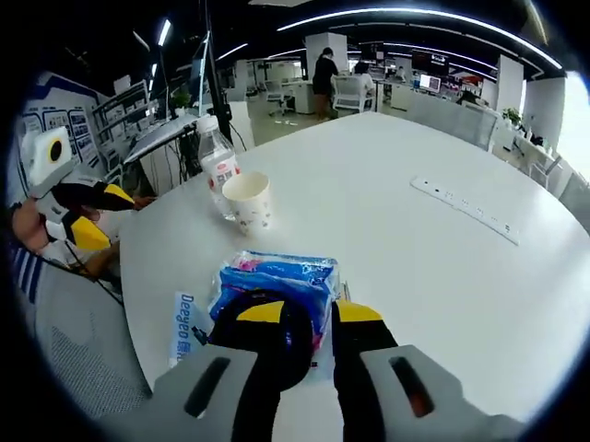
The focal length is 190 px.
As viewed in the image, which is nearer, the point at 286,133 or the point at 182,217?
the point at 182,217

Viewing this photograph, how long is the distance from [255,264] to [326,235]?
11.3 centimetres

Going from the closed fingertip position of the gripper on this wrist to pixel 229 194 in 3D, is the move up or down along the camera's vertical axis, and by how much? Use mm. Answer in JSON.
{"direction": "up", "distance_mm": 84}

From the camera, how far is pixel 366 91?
229.9cm

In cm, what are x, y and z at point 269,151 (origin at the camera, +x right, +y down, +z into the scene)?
(-9.9, -18.3, 53.3)

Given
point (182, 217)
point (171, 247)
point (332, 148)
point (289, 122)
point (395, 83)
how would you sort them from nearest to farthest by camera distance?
point (171, 247) → point (182, 217) → point (332, 148) → point (289, 122) → point (395, 83)

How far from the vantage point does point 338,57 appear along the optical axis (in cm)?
342.0

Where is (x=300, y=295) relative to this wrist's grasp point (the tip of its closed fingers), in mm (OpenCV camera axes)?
(-14, 25, 55)

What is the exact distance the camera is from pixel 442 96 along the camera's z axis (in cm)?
219.6

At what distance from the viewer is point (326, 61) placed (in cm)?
253.1

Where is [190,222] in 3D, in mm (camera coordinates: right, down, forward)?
(-217, 14, 326)

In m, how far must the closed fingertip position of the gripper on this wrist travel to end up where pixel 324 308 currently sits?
0.054

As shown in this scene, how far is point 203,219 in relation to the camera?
32.9 cm

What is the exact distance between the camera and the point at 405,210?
0.308m

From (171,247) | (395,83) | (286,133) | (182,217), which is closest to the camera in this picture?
(171,247)

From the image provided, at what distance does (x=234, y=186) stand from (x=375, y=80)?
319.6 cm

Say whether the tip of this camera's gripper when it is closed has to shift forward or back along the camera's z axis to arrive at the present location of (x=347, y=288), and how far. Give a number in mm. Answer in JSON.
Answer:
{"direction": "forward", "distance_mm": 67}

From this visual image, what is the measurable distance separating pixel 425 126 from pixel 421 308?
0.888 m

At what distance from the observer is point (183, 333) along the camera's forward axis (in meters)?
0.157

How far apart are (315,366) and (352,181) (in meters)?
0.331

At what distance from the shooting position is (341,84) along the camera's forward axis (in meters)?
2.336

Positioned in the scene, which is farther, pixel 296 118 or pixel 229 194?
pixel 296 118

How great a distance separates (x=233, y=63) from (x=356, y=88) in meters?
3.828

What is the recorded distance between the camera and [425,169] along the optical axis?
0.412 meters

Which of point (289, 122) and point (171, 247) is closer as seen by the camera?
point (171, 247)

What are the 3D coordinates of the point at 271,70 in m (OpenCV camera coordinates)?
(-0.920, -4.106, 4.335)

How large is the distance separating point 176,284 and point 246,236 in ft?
0.444
